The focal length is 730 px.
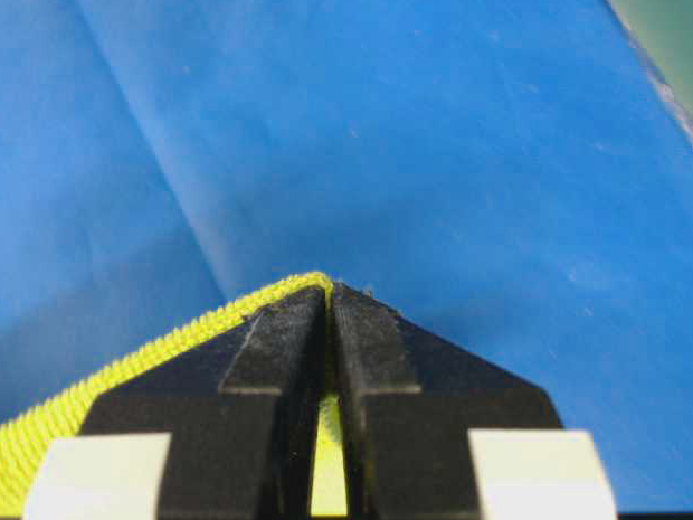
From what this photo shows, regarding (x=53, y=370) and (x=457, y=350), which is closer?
(x=457, y=350)

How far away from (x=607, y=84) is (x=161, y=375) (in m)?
0.232

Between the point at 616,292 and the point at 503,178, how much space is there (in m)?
0.055

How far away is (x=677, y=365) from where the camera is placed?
241 mm

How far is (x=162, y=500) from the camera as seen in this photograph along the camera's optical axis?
2.96 inches

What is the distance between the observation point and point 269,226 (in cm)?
25.6

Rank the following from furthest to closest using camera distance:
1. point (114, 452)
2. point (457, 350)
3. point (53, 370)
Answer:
point (53, 370)
point (457, 350)
point (114, 452)

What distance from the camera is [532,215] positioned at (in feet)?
0.845

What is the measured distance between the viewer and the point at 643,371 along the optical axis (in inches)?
9.46

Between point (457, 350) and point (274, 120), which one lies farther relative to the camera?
point (274, 120)

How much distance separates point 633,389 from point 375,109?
132 mm

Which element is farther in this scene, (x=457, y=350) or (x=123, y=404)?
(x=457, y=350)

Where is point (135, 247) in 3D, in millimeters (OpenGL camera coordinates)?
(-73, 4, -253)

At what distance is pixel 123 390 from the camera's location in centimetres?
8.4

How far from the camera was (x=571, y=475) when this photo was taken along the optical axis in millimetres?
78

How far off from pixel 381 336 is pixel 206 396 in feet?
0.118

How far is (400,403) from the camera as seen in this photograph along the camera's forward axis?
0.280 ft

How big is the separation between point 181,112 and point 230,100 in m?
0.019

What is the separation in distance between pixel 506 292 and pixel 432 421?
17.5 cm

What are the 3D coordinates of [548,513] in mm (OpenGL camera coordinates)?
(22, -27, -78)

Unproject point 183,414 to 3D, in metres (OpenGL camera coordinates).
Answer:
(-0.018, -0.017, -0.080)

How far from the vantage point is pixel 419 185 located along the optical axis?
0.855ft

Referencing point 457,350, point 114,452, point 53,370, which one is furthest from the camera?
point 53,370
